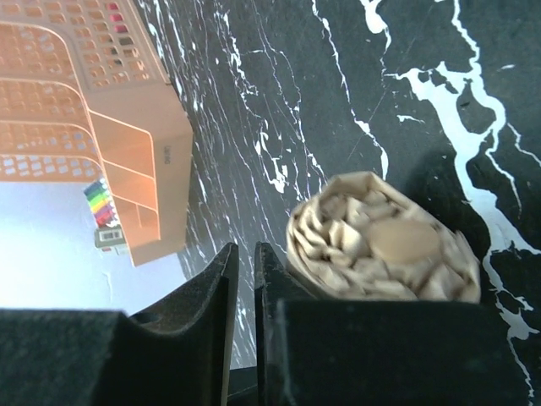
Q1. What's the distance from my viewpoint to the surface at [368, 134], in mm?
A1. The depth is 145mm.

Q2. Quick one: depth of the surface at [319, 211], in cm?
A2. Its depth is about 11.8cm.

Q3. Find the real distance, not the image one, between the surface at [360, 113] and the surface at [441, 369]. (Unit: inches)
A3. Straight line: 5.0in.

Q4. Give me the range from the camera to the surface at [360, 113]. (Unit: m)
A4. Depth: 0.146m.

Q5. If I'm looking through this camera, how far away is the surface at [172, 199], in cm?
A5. It's roughly 46.6cm from the lens.

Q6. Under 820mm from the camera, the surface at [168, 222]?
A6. Yes

